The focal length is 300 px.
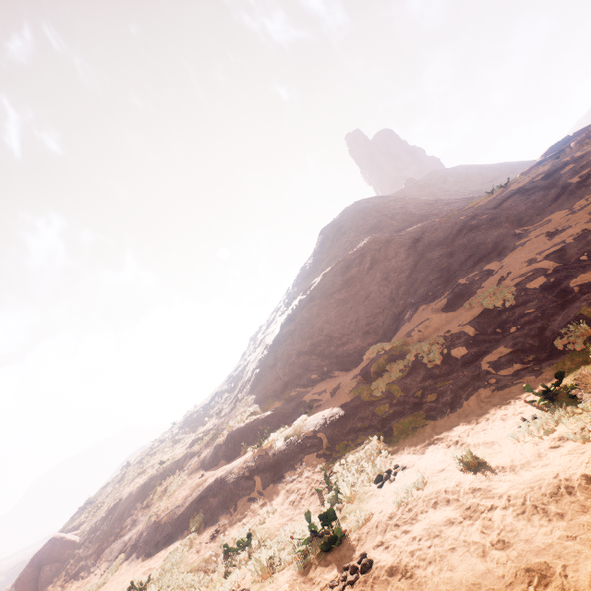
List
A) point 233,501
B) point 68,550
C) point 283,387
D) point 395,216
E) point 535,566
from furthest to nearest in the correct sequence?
point 395,216
point 68,550
point 283,387
point 233,501
point 535,566

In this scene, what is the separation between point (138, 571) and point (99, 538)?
37.2 ft

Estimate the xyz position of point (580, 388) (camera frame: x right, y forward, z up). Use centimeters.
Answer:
(478, 496, -156)

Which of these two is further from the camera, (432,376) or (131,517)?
(131,517)

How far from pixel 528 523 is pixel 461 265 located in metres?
12.6

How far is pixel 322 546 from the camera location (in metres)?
5.47

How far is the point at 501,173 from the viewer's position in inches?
2261

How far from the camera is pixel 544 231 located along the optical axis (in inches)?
447

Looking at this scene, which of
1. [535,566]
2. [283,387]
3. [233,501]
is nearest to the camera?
[535,566]

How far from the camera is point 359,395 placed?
10953 mm

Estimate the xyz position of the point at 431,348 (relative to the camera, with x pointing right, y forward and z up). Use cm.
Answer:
(464, 1006, -181)

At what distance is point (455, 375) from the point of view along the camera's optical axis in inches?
343

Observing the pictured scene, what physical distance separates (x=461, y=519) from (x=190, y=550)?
389 inches

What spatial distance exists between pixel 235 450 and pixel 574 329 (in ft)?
47.5

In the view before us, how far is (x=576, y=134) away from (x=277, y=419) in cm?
3607

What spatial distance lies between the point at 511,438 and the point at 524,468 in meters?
0.97

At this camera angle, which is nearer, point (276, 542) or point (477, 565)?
point (477, 565)

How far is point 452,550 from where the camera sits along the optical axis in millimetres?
3809

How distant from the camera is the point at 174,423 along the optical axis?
118 ft

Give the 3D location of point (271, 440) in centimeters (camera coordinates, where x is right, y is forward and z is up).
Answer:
(-97, 1222, -601)

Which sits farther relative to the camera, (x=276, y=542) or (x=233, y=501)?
(x=233, y=501)

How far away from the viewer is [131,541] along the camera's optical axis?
15156 millimetres

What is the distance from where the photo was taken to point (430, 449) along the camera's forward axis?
695 cm
